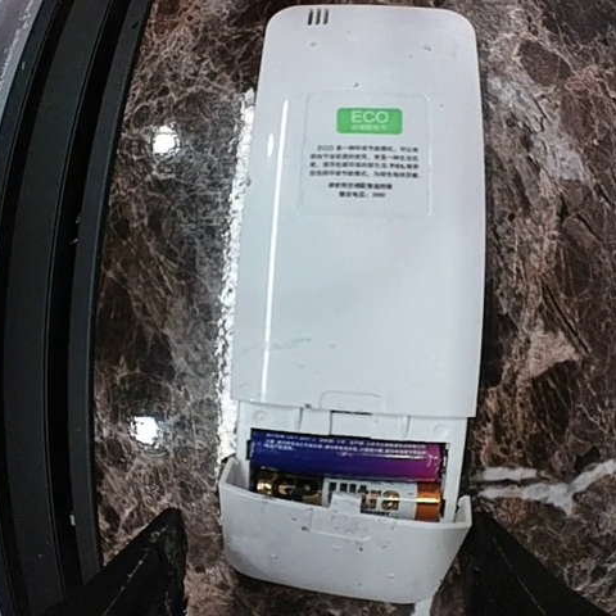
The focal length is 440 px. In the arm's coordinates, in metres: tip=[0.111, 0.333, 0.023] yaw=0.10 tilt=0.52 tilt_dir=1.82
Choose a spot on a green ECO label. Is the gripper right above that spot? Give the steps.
Green ECO label: pixel (365, 121)
Spot straight below the gripper: (322, 532)
Error right in the image: about 0.010 m
Error up in the image: about 0.094 m
Image right, in the arm's axes = (cos(yaw), sin(yaw)) = (cos(0.10), sin(0.10)) = (0.995, 0.100)
Image up, in the arm's axes = (-sin(yaw), cos(yaw)) = (-0.100, 0.995)
Move = error right * image right + error up * image up = 0.010 * (0.995, 0.100) + 0.094 * (-0.100, 0.995) = (0.001, 0.095) m
Target = tip + move = (0.111, 0.333) + (0.001, 0.095) = (0.112, 0.428) m
Distance to move = sqrt(0.001^2 + 0.095^2) = 0.095 m
Lined up (within 0.02 m)? 0.095 >= 0.02, so no
